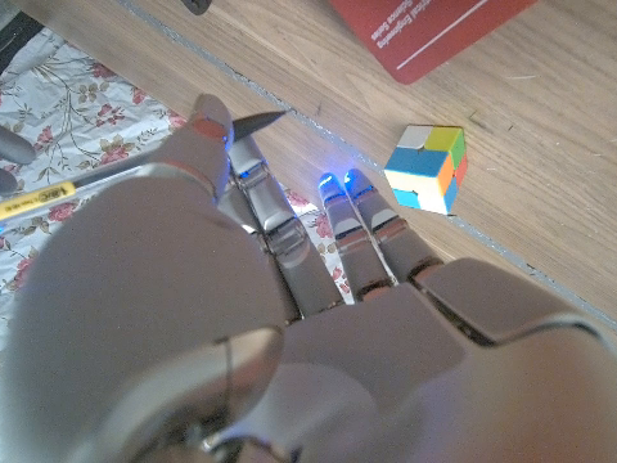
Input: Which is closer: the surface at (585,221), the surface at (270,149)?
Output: the surface at (585,221)
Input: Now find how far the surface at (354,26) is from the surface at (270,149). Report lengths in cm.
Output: 33.4 centimetres
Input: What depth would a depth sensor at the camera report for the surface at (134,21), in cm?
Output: 39.5 centimetres
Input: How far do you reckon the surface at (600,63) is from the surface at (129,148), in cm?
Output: 69.1 centimetres
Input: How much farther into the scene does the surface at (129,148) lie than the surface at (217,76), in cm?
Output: 21.4 centimetres
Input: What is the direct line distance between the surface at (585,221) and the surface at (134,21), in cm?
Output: 54.8 centimetres
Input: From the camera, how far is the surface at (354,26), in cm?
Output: 16.9 centimetres
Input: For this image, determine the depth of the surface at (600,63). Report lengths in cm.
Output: 14.6 centimetres
